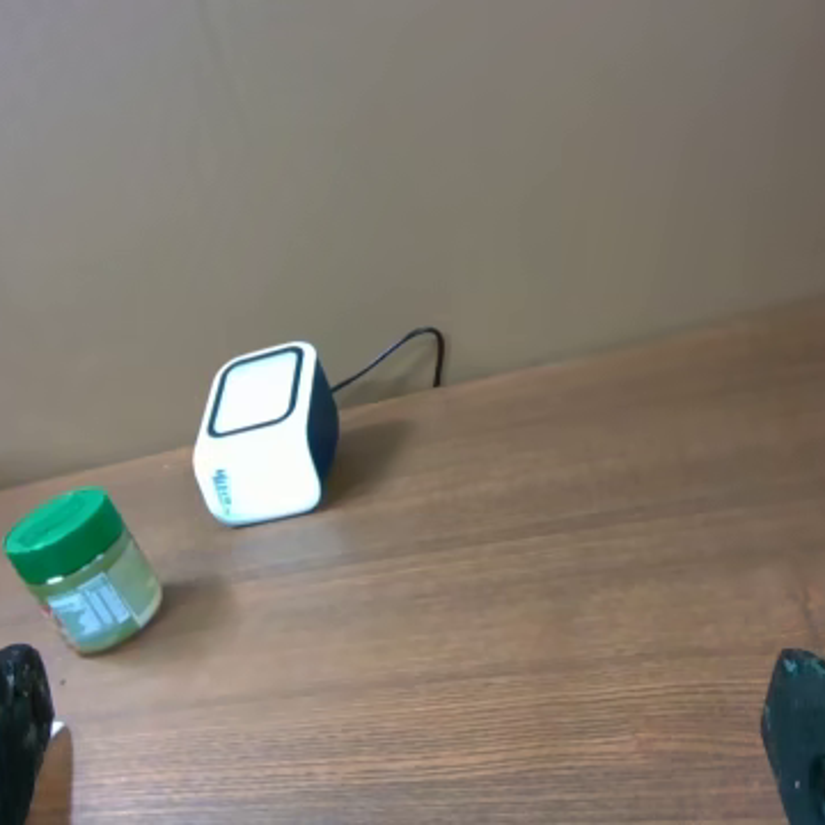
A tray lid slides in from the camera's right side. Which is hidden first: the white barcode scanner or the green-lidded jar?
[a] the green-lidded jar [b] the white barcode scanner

b

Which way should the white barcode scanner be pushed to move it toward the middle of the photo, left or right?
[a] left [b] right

b

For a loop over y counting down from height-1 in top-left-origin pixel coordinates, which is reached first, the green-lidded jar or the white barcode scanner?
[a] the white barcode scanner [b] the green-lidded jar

b

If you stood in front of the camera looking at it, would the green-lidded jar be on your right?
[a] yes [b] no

a

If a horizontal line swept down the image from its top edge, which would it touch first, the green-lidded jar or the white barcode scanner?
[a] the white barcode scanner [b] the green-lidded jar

a

